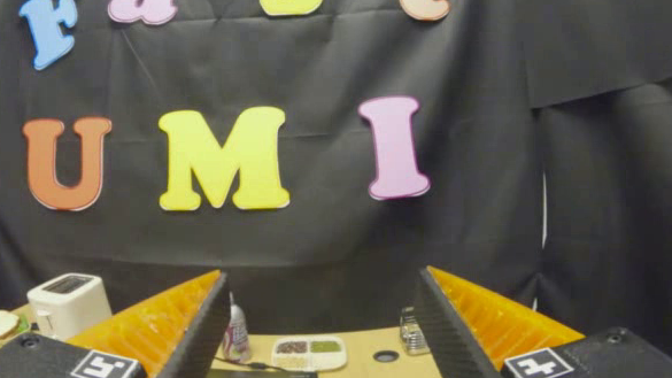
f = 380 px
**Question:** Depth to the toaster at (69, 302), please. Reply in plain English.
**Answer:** Relative to the camera, the toaster at (69, 302) sits at a depth of 628 mm.

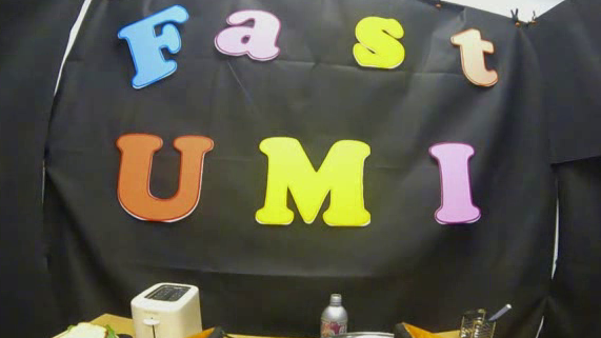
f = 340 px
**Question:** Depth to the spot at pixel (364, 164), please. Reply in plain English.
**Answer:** Relative to the camera, the spot at pixel (364, 164) sits at a depth of 1037 mm.

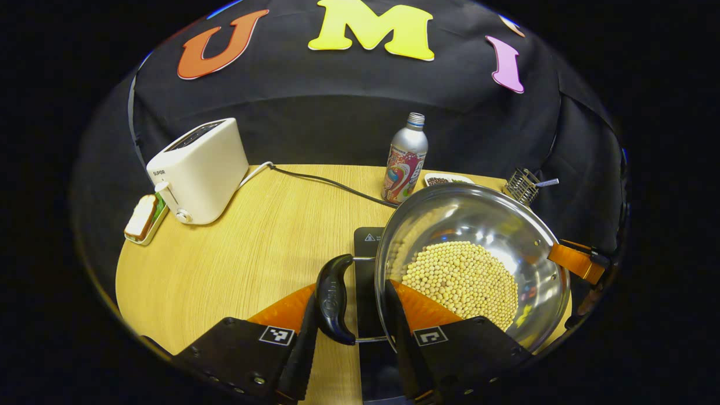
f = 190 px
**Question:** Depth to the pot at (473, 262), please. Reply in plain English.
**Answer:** Relative to the camera, the pot at (473, 262) sits at a depth of 193 mm.

